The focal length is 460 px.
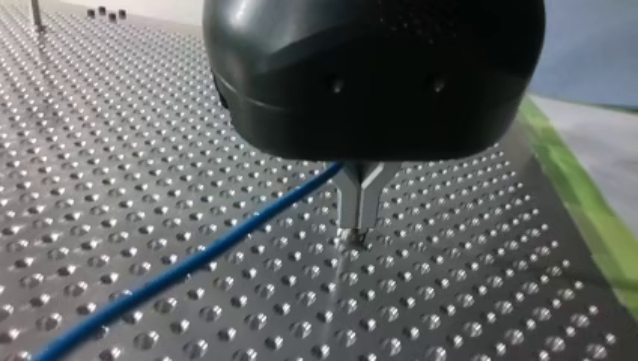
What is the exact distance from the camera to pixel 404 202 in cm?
31.3

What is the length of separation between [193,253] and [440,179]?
0.659 ft

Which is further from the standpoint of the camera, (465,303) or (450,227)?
(450,227)

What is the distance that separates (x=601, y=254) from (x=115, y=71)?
1.450 ft

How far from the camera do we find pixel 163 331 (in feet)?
0.619

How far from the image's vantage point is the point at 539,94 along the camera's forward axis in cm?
68.2

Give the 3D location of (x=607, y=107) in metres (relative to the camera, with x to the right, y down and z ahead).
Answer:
(0.408, -0.126, 0.661)

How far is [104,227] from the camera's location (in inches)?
9.49

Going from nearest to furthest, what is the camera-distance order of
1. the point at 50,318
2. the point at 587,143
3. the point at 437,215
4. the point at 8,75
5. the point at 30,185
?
1. the point at 50,318
2. the point at 30,185
3. the point at 437,215
4. the point at 8,75
5. the point at 587,143

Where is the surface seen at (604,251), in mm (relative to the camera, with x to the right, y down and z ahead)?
(181, 37, 297)

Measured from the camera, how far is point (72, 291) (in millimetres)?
201

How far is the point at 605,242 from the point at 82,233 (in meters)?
0.322

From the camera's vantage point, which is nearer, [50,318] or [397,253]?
[50,318]

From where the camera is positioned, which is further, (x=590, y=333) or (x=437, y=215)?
(x=437, y=215)

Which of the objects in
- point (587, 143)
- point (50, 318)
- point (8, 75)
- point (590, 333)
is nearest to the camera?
point (50, 318)

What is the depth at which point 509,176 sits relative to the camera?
37.7 centimetres

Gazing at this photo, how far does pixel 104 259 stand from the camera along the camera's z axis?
0.222 m

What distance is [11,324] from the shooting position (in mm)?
180

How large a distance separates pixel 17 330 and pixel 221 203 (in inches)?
4.90

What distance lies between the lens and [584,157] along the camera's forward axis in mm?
450

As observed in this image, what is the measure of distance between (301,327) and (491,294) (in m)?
0.107

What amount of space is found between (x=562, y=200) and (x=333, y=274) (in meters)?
0.216

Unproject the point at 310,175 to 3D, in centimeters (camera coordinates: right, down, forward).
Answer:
(-1.0, -1.4, 32.6)
